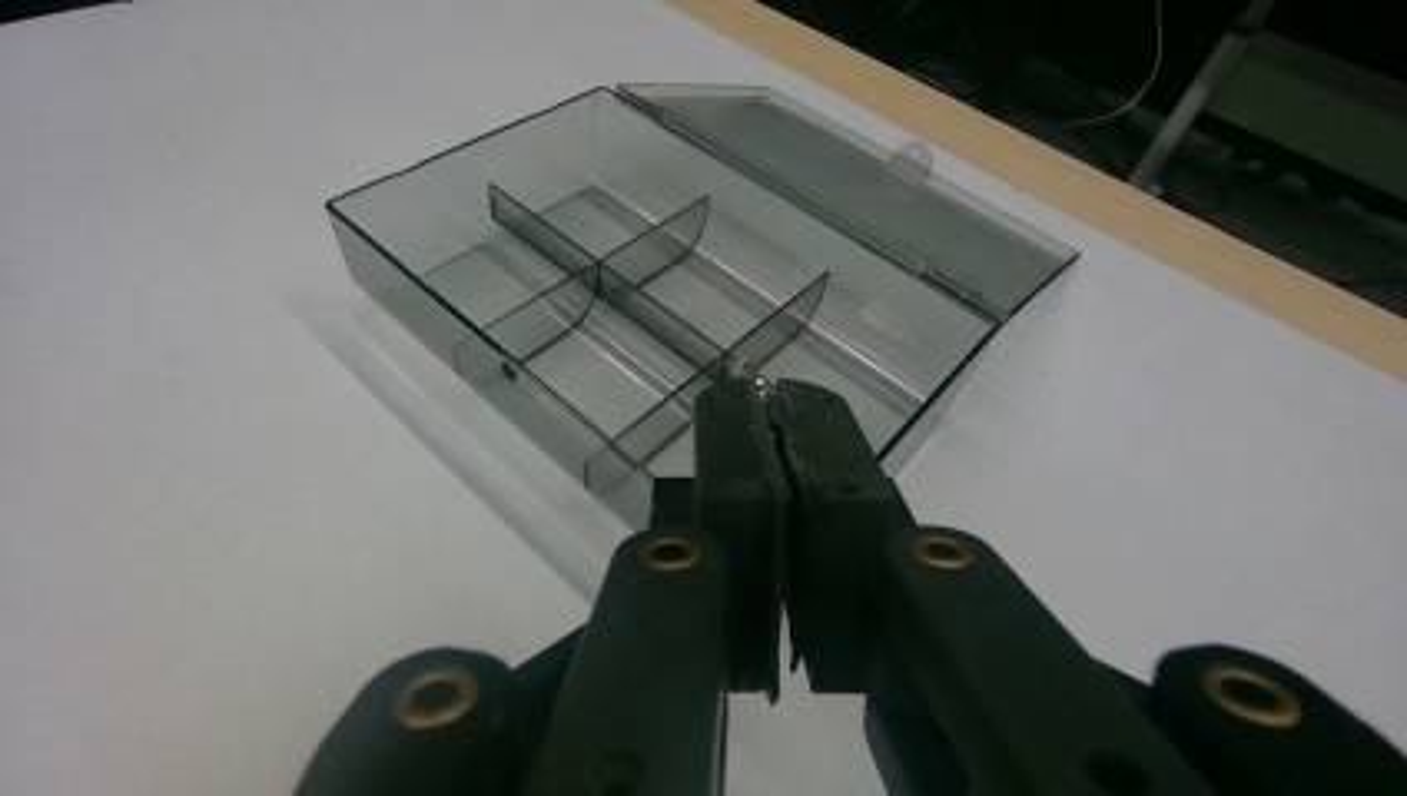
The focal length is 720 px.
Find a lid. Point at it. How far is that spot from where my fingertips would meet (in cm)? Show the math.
Where the fingertips would meet: at (759, 439), depth ≈ 11.2 cm
Lid: at (973, 250), depth ≈ 32.6 cm
Ahead = object depth - fingertip depth = 32.6 - 11.2 = 21.4 cm
Right of the fingertips ≈ 11.4 cm
Down from the fingertips ≈ -7.3 cm
Straight-line distance = sqrt(ahead^2 + right^2 + down^2) = sqrt(21.4^2 + 11.4^2 + (-7.3)^2) = 25.3 cm
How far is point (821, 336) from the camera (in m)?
0.275
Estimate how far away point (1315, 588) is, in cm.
23.2
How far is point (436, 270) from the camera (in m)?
0.277
